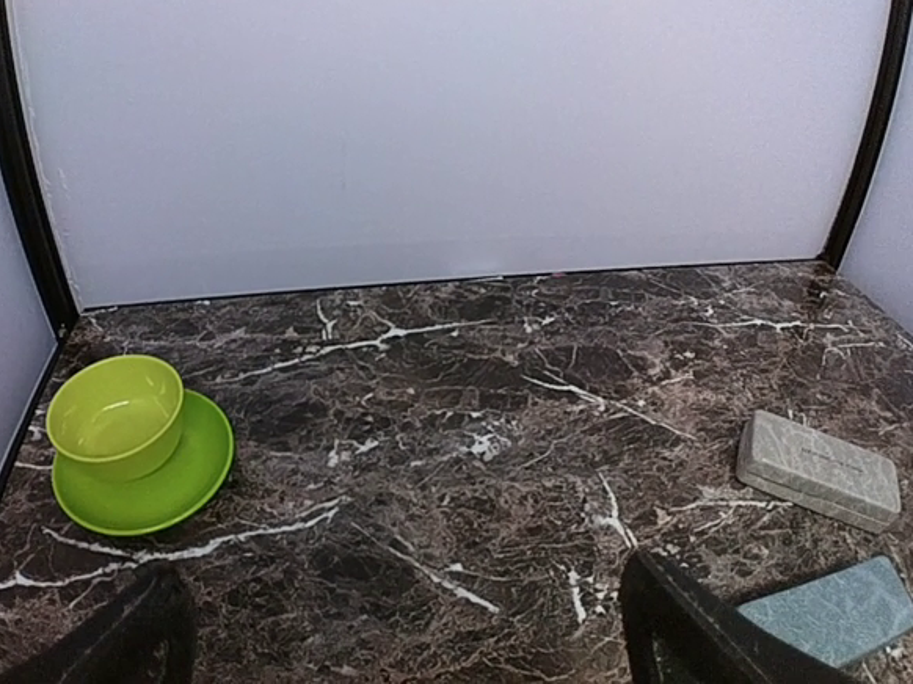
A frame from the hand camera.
jaw tip to the grey case located at [789, 460] distance: 404 mm
end effector lateral offset to the green saucer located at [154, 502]: left: 180 mm
the green saucer distance along gripper axis: 197 mm
